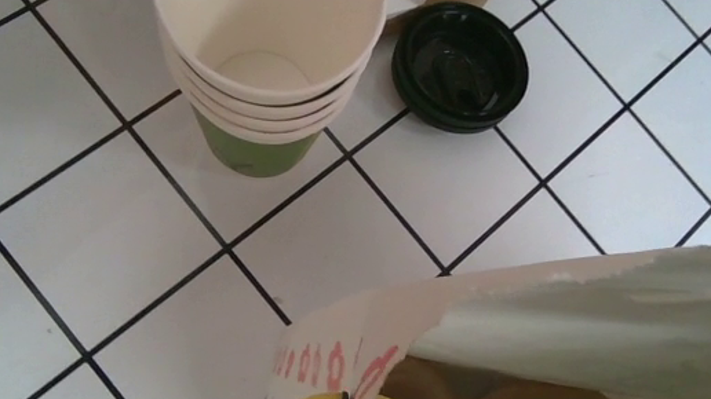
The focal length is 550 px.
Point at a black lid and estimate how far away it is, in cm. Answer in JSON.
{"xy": [459, 59], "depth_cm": 37.4}
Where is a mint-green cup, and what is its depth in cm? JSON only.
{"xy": [256, 160], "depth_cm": 28.9}
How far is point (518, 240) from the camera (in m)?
0.373
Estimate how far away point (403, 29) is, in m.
0.359
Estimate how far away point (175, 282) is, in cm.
32.5
